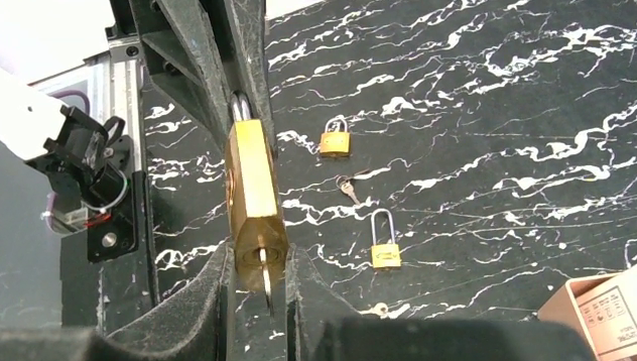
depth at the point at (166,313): 8.5cm.
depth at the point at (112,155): 63.2cm.
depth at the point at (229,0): 16.4cm.
